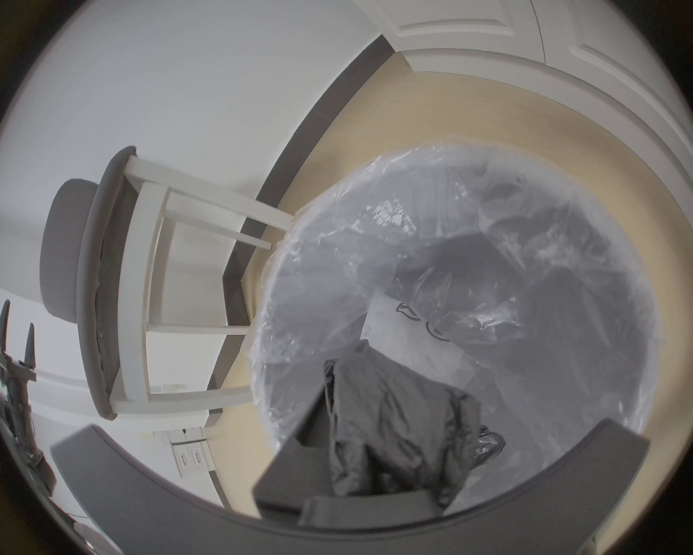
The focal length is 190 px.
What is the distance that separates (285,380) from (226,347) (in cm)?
75.7

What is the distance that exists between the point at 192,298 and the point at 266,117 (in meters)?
0.699

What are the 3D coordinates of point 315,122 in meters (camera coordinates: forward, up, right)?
(0.536, 0.551, -0.111)

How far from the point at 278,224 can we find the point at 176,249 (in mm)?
602

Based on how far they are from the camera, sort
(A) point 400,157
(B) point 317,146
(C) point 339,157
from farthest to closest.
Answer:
(B) point 317,146, (C) point 339,157, (A) point 400,157

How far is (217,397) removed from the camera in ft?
0.789

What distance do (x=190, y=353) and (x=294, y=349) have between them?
80.7 centimetres

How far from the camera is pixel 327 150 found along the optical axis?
54.3 centimetres

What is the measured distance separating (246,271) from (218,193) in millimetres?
658

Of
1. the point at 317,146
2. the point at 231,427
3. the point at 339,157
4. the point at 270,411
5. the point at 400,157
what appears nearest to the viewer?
the point at 400,157

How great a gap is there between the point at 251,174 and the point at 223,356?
77.9cm

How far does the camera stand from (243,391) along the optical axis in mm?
283

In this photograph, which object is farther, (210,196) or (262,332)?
(210,196)

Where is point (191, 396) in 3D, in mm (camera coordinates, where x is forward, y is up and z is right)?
(214, -188, -249)

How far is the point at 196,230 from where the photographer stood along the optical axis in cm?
58.8

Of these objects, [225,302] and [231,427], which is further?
[231,427]

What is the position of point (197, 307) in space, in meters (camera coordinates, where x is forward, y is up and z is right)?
(0.592, -0.107, -0.565)

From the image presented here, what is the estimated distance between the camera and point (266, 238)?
0.715m

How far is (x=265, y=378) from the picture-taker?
13.5 cm

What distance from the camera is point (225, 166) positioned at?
0.500 meters

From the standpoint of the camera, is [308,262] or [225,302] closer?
[308,262]

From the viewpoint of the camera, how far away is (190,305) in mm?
571

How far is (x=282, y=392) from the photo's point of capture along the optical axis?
0.136 meters
